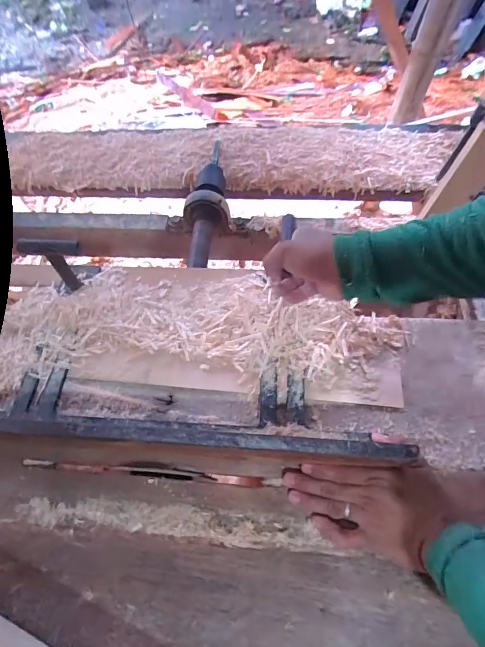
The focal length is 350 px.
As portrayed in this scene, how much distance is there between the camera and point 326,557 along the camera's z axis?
39.2 cm

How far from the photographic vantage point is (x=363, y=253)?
0.354 meters

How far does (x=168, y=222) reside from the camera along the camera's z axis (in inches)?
30.37

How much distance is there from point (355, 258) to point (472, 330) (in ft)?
0.926

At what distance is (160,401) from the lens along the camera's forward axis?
486mm

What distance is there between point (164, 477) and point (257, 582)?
6.06 inches

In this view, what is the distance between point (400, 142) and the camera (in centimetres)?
84.6

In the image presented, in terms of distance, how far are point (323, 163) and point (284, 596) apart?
31.41 inches

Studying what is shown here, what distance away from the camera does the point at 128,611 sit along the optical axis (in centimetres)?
38.0

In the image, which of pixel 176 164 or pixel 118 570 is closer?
pixel 118 570

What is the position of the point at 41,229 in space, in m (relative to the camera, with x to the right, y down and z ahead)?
(-0.444, -0.208, 0.778)

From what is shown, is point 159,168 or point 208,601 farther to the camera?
point 159,168

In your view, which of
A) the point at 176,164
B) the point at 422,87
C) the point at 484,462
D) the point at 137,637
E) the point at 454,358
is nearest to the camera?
the point at 137,637

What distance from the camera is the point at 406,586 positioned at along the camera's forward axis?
1.233ft

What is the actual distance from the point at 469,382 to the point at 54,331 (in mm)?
596

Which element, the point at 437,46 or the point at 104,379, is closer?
the point at 104,379

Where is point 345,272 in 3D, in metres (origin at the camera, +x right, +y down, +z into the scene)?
(0.108, -0.054, 0.368)

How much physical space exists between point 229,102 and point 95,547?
2525 millimetres

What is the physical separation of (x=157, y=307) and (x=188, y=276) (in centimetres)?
7.7

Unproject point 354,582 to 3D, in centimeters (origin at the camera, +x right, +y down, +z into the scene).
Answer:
(12.1, 28.1, 38.1)

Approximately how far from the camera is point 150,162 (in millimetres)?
849

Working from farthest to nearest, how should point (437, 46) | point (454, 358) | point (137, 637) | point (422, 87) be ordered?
1. point (422, 87)
2. point (437, 46)
3. point (454, 358)
4. point (137, 637)

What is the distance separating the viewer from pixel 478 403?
46.2 centimetres
